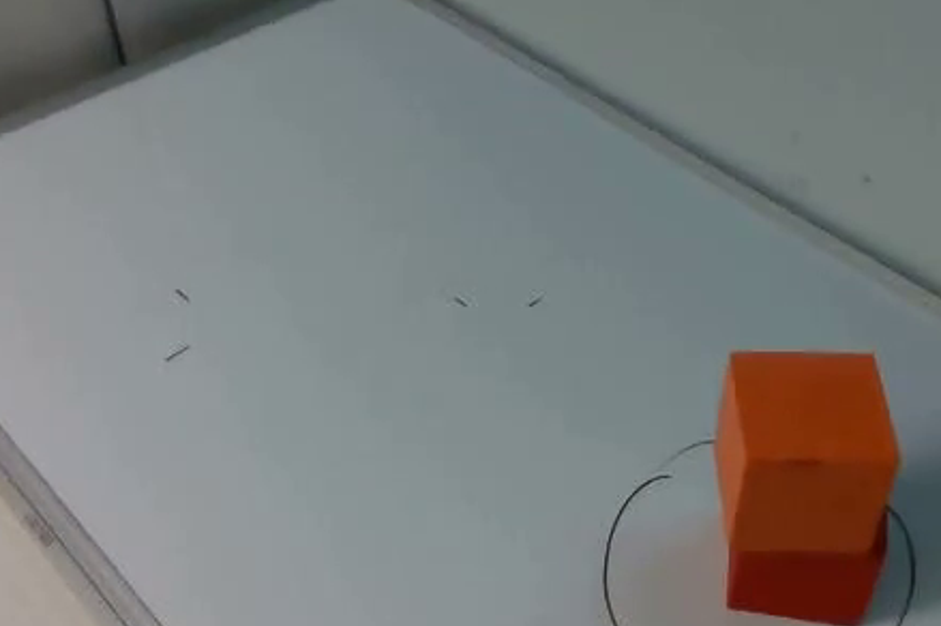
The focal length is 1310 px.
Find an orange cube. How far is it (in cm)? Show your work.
Position in the image: (807, 455)
Opposite edges: (804, 551), (808, 354)
Span in pixels = √((808 - 804)² + (551 - 354)²) = 197 px
Real span ≈ 6.9 cm
Depth = focal length · real span / span in pixels = 1310 · 6.9 / 197 = 45.9 cm
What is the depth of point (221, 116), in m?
0.753
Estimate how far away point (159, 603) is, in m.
0.515
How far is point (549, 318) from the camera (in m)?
0.622
